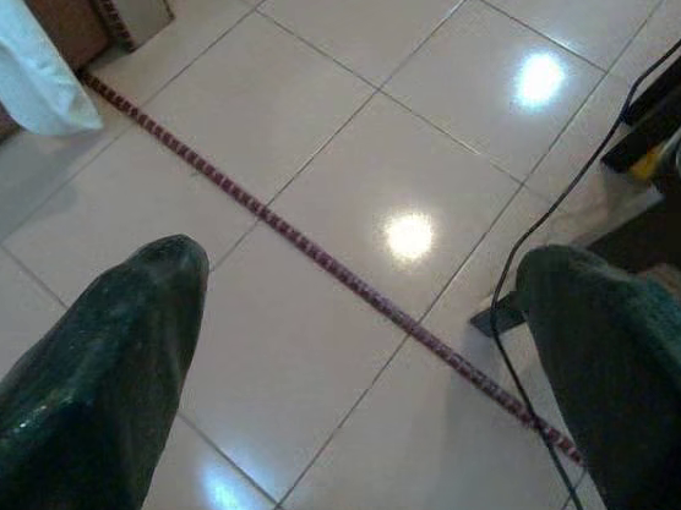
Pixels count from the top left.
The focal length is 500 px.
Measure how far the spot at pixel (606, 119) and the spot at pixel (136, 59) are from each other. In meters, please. Around 0.906 meters
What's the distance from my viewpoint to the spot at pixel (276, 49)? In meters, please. Around 0.954 meters
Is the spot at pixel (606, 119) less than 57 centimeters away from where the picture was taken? No
